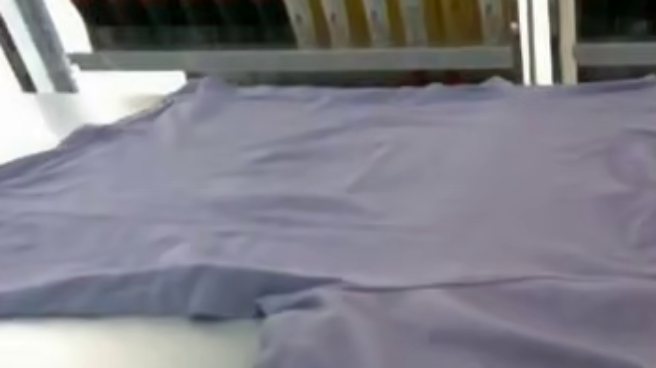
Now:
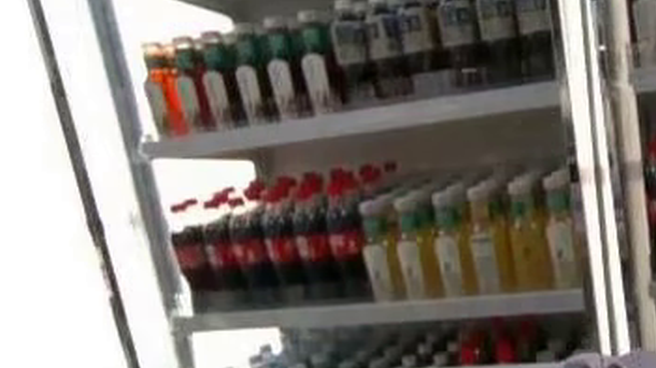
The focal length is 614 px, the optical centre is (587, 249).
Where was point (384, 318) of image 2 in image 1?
[306, 66]
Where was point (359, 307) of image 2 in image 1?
[280, 53]
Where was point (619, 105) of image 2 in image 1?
out of view
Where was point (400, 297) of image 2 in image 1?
[324, 45]
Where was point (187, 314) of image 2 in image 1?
[84, 51]
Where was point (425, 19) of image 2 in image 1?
out of view
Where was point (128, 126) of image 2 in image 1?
out of view
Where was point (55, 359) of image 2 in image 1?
out of view
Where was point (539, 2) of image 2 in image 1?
out of view
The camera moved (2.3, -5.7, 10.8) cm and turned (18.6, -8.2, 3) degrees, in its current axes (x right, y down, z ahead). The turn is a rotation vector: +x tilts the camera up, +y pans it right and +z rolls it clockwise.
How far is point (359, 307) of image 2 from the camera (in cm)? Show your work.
Match in image 1: (280, 53)
Lens distortion: small
With the camera's turn undone = (280, 53) rotated by (-18.6, 8.2, -3) degrees = (390, 276)
Disparity in x = 390 - 359 = 31 px
Pixels from centre = 390 - 587 = -197 px
Depth = (focal length * move right - pixels from centre * move ahead) / disparity = (614 * 2.3 - (-197) * 10.8) / 31 = (1412.2 - (-2127.6)) / 31 = 3539.8 / 31 = 114.2 cm
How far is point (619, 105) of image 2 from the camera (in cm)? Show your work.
Match in image 1: out of view, so can't triangulate
Depth by eye ~ 100.8 cm
